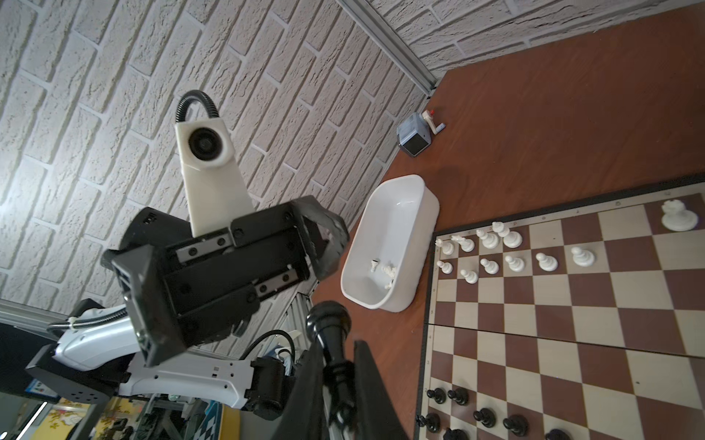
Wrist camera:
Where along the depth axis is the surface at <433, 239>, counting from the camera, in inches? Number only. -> 17.1
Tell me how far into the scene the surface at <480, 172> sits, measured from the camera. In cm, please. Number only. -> 43.0
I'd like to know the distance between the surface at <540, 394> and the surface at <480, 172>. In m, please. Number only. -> 0.305
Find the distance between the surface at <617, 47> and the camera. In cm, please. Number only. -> 33.8
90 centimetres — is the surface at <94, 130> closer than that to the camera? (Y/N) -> Y
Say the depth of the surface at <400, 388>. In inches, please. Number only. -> 14.9
